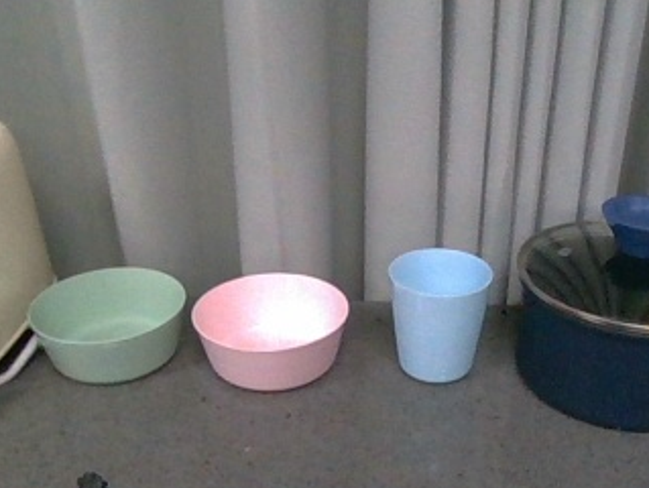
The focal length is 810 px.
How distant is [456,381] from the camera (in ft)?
1.94

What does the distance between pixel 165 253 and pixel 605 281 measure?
14.46 inches

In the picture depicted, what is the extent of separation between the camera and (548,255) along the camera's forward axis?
58.3 cm

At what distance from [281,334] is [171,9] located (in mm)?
260

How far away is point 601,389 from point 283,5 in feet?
1.14

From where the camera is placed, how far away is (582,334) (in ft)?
1.69

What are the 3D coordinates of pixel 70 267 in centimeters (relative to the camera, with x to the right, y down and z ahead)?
(-23.0, 2.3, 75.2)

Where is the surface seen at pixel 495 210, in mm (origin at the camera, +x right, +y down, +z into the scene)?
(140, -26, 659)

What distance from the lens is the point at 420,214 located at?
0.67 m

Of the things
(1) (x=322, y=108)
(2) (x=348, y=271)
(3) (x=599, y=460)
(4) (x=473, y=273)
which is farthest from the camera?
(2) (x=348, y=271)

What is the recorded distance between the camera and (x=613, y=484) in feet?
1.60

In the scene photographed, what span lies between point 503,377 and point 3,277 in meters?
0.38

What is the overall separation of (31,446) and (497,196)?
393mm

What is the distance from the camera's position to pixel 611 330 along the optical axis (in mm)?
501

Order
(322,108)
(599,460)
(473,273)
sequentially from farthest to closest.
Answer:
(322,108), (473,273), (599,460)

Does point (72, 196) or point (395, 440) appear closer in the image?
point (395, 440)

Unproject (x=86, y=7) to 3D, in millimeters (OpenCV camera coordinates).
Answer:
(-167, -166, 605)

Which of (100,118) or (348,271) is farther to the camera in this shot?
(348,271)

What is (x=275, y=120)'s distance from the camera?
0.64 meters

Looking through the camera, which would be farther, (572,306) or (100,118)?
(100,118)

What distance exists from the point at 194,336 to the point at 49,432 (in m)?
0.14

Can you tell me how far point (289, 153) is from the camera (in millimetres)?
651

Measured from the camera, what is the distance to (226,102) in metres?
0.66
